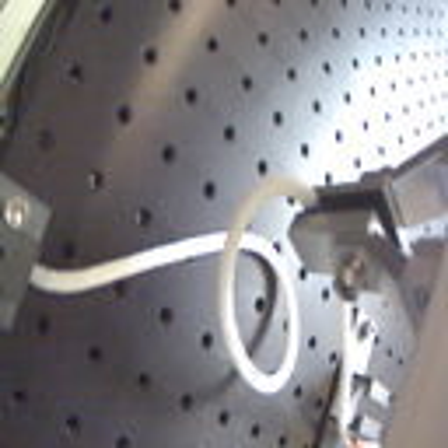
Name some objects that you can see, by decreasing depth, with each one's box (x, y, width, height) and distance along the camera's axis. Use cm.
1. gray metal bracket: [0, 172, 49, 157], 12.2 cm
2. metal screw: [4, 196, 28, 35], 12.1 cm

